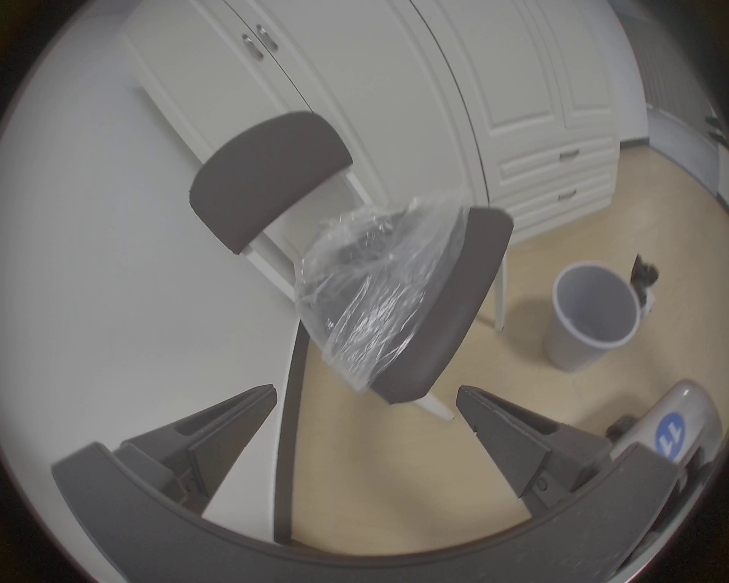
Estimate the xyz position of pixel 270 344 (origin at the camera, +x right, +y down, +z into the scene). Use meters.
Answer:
(-0.412, 0.228, 0.796)

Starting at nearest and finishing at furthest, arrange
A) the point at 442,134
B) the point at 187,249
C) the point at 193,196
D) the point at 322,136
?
1. the point at 193,196
2. the point at 322,136
3. the point at 442,134
4. the point at 187,249

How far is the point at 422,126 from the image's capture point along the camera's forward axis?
0.445 m

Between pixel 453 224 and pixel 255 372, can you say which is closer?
pixel 453 224

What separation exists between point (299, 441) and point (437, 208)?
932mm

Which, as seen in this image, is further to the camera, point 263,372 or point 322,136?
point 263,372

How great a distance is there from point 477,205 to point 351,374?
71.6 cm

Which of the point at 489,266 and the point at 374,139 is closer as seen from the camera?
the point at 489,266

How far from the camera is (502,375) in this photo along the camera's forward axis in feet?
1.597

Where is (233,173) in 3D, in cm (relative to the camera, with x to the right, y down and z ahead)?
(-26.6, -24.0, 31.4)

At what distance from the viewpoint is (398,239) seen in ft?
1.015

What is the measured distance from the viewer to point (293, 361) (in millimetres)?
865

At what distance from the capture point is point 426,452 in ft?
1.509

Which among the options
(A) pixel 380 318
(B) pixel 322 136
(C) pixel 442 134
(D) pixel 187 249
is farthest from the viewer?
(D) pixel 187 249

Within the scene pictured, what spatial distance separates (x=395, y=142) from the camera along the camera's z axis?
1.584ft

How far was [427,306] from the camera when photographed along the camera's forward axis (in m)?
0.247

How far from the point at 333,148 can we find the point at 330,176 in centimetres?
7.6

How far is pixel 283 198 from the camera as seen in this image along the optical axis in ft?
1.266

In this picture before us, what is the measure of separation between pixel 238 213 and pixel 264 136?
18.6cm

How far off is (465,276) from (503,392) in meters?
0.450

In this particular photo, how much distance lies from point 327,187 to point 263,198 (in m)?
0.271

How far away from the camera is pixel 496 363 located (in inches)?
20.36

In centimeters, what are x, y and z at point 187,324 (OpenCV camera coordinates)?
(-58.0, 10.6, 50.2)
